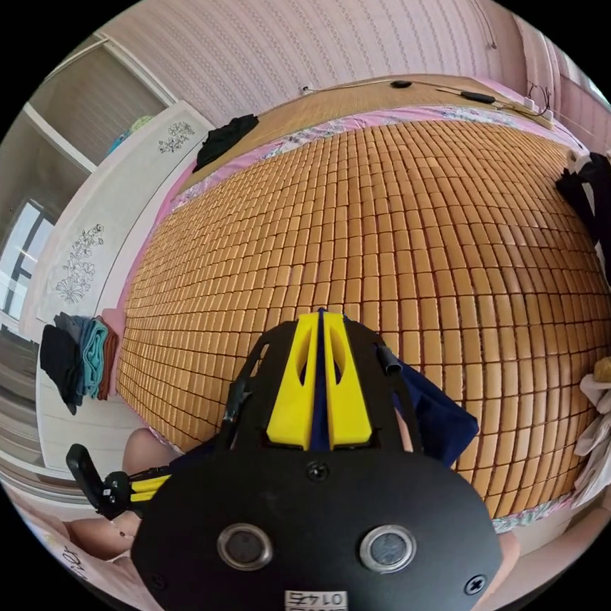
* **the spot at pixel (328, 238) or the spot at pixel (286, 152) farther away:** spot at pixel (286, 152)
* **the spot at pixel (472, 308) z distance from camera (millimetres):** 211
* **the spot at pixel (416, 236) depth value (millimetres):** 294
